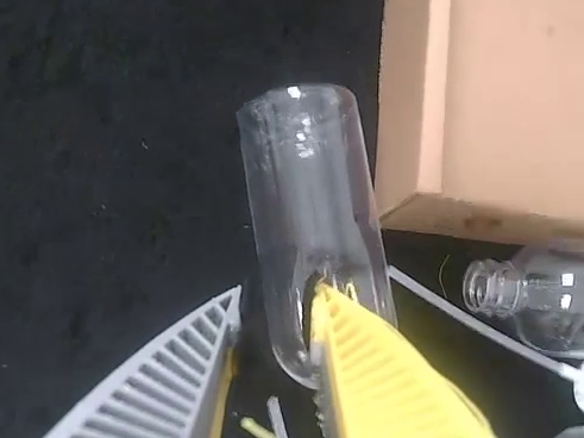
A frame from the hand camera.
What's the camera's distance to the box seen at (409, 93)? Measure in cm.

18.5 cm.

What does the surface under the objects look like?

A dark, nearly black surface

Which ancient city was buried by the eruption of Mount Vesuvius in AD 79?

Pompeii

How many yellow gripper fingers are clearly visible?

One

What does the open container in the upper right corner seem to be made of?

Cardboard

